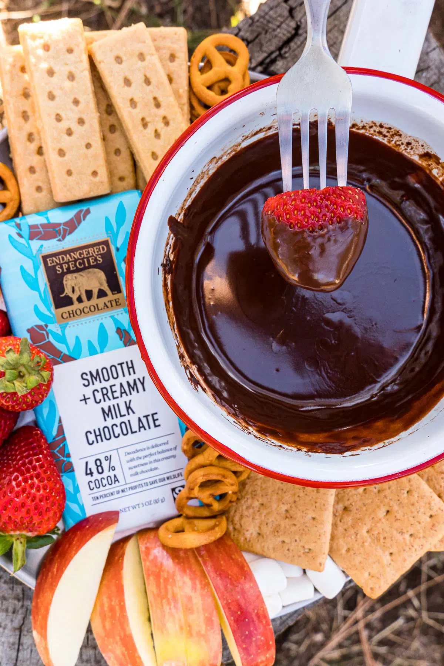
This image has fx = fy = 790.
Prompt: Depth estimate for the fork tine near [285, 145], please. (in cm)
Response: Approx. 29 centimeters

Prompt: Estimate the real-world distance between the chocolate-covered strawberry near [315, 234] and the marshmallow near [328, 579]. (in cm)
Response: Approx. 17 centimeters

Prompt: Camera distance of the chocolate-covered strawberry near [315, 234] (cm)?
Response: Approx. 27 centimeters

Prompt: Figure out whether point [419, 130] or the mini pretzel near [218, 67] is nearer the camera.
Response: Point [419, 130]

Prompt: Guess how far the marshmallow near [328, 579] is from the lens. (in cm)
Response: Approx. 36 centimeters

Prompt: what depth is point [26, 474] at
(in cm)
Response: Approx. 34 centimeters

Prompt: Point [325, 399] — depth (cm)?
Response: Approx. 33 centimeters

